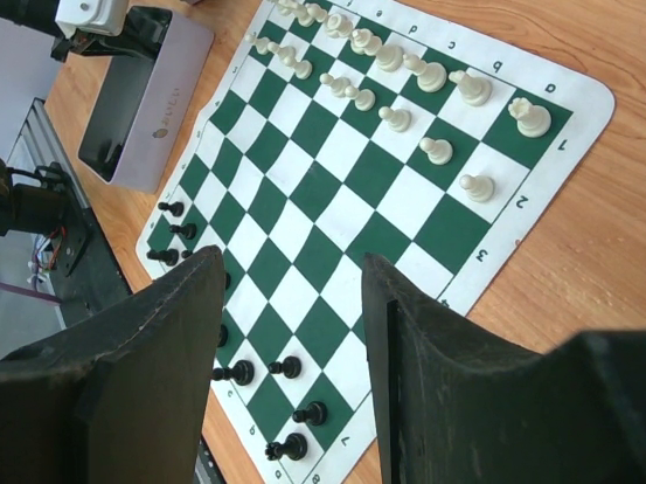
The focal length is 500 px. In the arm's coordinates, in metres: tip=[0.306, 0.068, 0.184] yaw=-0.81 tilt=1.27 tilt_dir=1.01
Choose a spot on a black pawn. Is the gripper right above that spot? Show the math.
Black pawn: at (313, 414)
Where the gripper would land: (496, 303)
Offset right in the picture ~ -0.131 m
Offset up in the picture ~ -0.063 m
Picture right, in the arm's axes = (cos(yaw), sin(yaw)) = (cos(-0.81), sin(-0.81)) = (0.689, -0.724)
Picture up, in the arm's axes = (-sin(yaw), cos(yaw)) = (0.724, 0.689)
Move = offset right * picture right + offset up * picture up = -0.131 * (0.689, -0.724) + (-0.063) * (0.724, 0.689) = (-0.136, 0.051) m
Goal = tip + move = (0.306, 0.068) + (-0.136, 0.051) = (0.170, 0.119) m
Distance to move = sqrt((-0.136)**2 + 0.051**2) = 0.145 m
Lined up (within 0.02 m)? 0.145 >= 0.02, so no
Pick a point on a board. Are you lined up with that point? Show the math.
Board: at (310, 188)
Where the gripper would land: (496, 303)
Offset right in the picture ~ -0.135 m
Offset up in the picture ~ 0.098 m
Picture right, in the arm's axes = (cos(yaw), sin(yaw)) = (cos(-0.81), sin(-0.81)) = (0.689, -0.724)
Picture up, in the arm's axes = (-sin(yaw), cos(yaw)) = (0.724, 0.689)
Move = offset right * picture right + offset up * picture up = -0.135 * (0.689, -0.724) + 0.098 * (0.724, 0.689) = (-0.022, 0.165) m
Goal = tip + move = (0.306, 0.068) + (-0.022, 0.165) = (0.284, 0.233) m
Distance to move = sqrt((-0.022)**2 + 0.165**2) = 0.166 m
Lined up (within 0.02 m)? 0.166 >= 0.02, so no
